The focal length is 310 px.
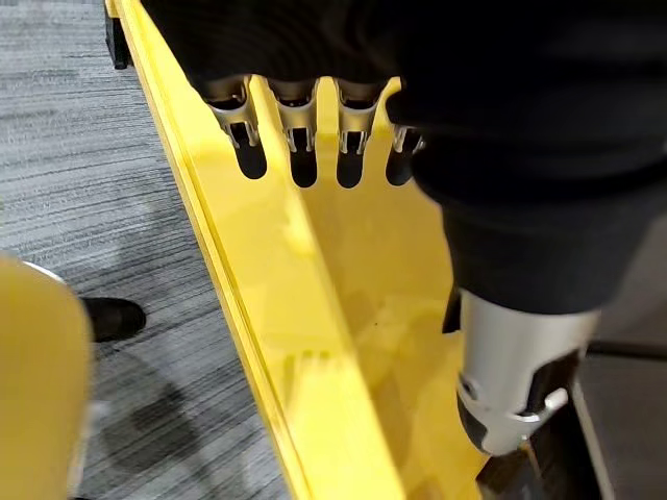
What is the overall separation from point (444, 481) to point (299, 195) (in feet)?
1.60

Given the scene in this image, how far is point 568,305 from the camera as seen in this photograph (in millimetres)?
79

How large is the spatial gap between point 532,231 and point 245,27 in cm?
7.2

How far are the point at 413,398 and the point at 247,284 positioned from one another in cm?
30.6

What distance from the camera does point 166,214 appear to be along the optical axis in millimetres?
636

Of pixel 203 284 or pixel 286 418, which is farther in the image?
pixel 203 284

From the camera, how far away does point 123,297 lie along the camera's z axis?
23.02 inches

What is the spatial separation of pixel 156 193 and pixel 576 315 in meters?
0.72

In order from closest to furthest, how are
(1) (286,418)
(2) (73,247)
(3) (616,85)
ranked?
(3) (616,85)
(1) (286,418)
(2) (73,247)

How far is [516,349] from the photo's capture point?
9.4 cm

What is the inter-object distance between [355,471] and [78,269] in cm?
57.3

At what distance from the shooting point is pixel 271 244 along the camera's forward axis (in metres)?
0.41

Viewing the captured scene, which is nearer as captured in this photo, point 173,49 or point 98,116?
point 173,49

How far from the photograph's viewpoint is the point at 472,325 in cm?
10.1

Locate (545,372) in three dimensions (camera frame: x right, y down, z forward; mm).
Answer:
(63, 35, 97)

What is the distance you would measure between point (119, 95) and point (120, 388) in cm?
56.7

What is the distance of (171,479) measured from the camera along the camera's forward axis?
22.21 inches

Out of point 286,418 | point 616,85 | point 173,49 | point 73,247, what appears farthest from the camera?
point 73,247

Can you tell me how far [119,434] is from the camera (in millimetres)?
540

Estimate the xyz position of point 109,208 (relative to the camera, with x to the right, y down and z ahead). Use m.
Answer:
(-0.439, -0.095, 0.597)

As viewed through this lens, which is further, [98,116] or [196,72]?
[98,116]

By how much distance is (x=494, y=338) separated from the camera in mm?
96

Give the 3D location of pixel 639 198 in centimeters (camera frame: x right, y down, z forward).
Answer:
(5.1, -1.0, 5.3)
